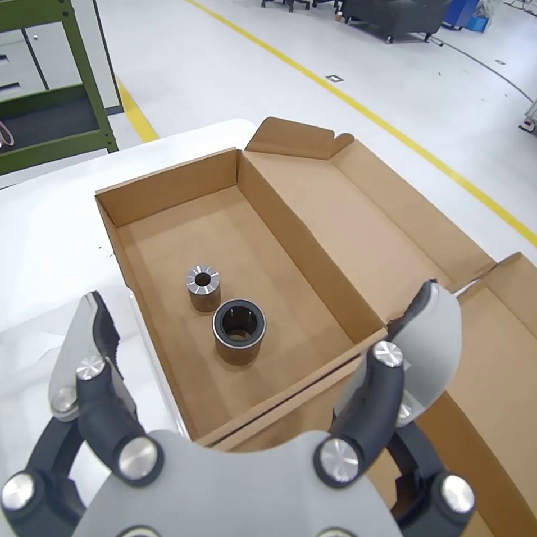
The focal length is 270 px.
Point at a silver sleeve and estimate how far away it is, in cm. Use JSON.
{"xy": [201, 289], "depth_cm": 29.0}
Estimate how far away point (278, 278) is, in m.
0.358
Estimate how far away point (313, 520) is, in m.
0.048
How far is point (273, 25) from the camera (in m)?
2.489
